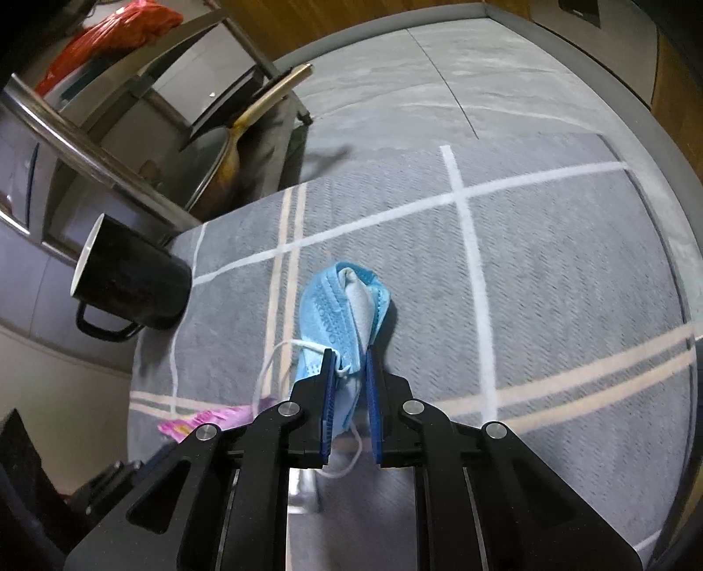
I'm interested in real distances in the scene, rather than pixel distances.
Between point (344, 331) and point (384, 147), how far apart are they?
517mm

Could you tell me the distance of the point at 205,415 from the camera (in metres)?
0.136

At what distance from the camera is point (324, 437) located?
0.230 ft

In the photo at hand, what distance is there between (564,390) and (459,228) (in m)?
0.103

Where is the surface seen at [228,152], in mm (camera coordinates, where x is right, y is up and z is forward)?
(-203, 227, 366)

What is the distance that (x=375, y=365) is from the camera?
0.103 metres

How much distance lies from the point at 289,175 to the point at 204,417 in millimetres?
599

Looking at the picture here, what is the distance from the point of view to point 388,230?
0.161 m

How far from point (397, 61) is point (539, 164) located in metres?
0.895

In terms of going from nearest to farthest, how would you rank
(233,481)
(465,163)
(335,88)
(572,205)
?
(233,481) < (572,205) < (465,163) < (335,88)

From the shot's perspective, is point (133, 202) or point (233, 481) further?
point (133, 202)

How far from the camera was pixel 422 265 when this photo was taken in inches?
5.67

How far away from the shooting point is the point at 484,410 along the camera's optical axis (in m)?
0.105

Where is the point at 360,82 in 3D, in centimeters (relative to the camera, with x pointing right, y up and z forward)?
(2.6, 67.4, 68.5)

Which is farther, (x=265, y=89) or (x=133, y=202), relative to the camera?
(x=265, y=89)

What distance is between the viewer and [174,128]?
59.7cm

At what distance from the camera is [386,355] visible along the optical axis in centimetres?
13.6

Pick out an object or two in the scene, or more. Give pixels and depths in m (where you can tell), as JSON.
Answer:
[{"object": "metal rack", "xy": [88, 145]}, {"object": "folded blue face mask", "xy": [338, 308], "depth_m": 0.122}]
